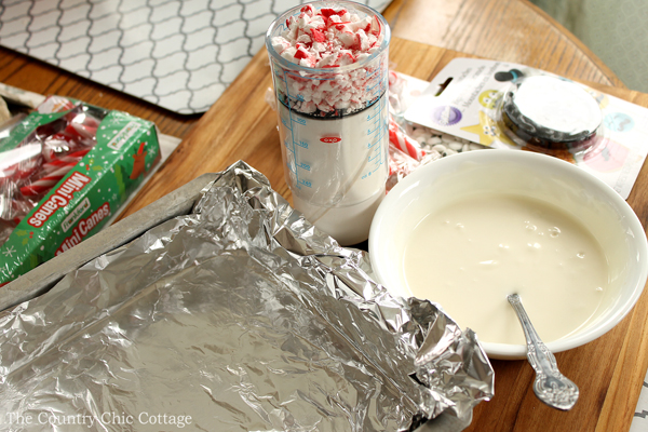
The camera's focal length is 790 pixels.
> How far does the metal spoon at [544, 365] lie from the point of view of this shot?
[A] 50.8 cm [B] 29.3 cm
[A]
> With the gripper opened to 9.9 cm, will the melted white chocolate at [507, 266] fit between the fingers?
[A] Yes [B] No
[B]
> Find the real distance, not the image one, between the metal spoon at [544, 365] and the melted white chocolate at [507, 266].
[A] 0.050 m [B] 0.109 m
[B]
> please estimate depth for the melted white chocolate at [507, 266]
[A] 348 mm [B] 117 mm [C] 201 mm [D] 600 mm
[D]
